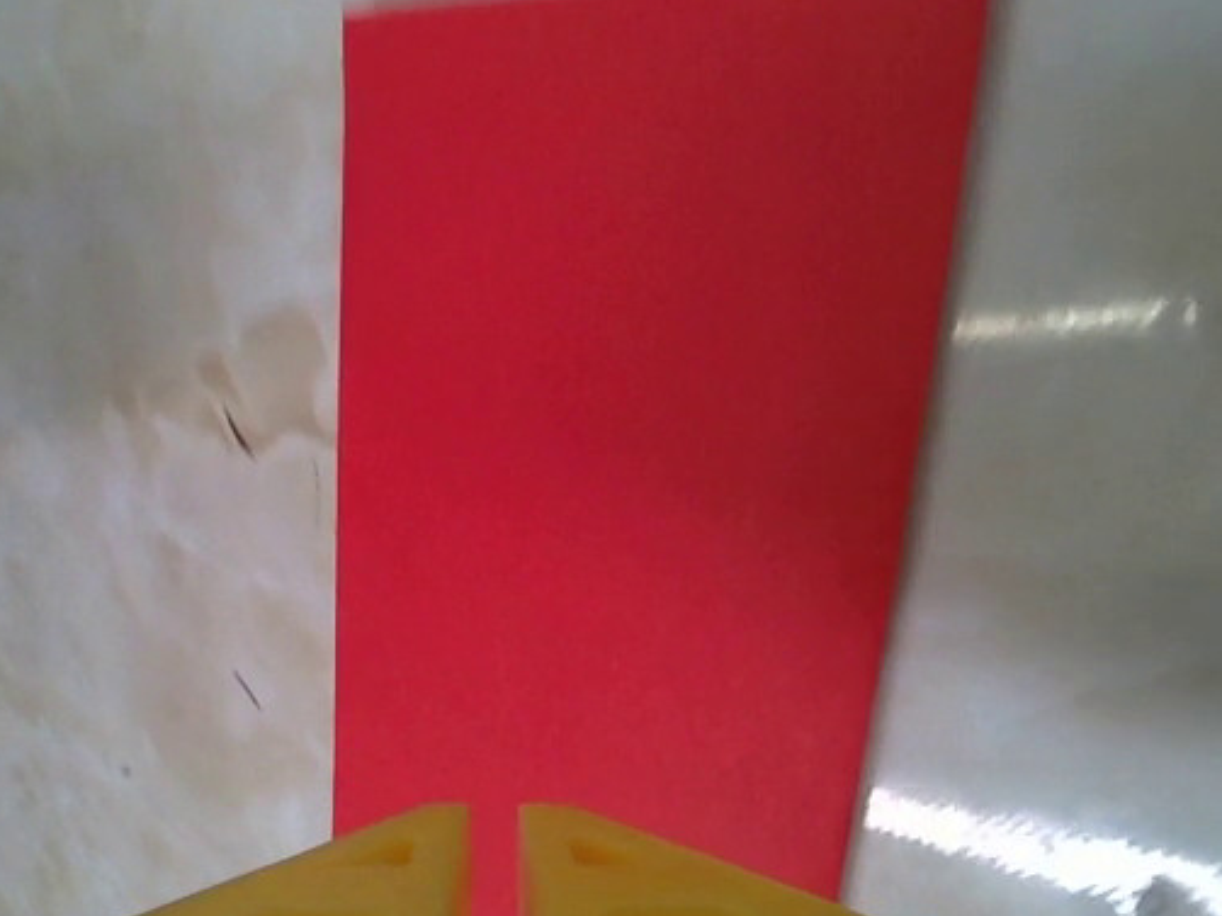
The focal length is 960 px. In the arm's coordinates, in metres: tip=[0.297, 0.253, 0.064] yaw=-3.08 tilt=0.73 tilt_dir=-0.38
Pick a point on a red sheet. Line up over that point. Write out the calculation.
Red sheet: pixel (649, 210)
Where the gripper would land: (731, 689)
Offset right in the image ~ -0.013 m
Offset up in the image ~ 0.066 m
Image right, in the arm's axes = (cos(yaw), sin(yaw)) = (cos(-3.08), sin(-3.08)) = (-0.998, -0.062)
Image up, in the arm's axes = (-sin(yaw), cos(yaw)) = (0.062, -0.998)
Move = offset right * image right + offset up * image up = -0.013 * (-0.998, -0.062) + 0.066 * (0.062, -0.998) = (0.017, -0.065) m
Goal = tip + move = (0.297, 0.253) + (0.017, -0.065) = (0.314, 0.188) m
Length of the move = sqrt(0.017**2 + (-0.065)**2) = 0.067 m
Lined up before the move (within 0.02 m)? 0.067 >= 0.02, so no
